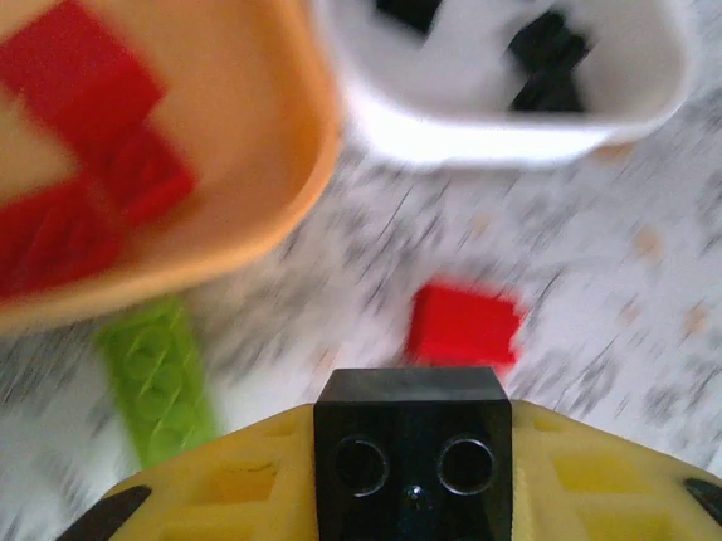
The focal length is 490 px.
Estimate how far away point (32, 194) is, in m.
0.181
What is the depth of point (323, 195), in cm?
23.0
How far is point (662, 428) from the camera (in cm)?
23.7
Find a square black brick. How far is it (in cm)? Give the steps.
Location: (414, 452)
Endpoints: (315, 459), (511, 459)
Span in the image = 511 - 315 = 196 px
True span ~ 2.9 cm
Distance from the camera = focal length * true span / span in the image = 490 * 2.9 / 196 = 7.2 cm
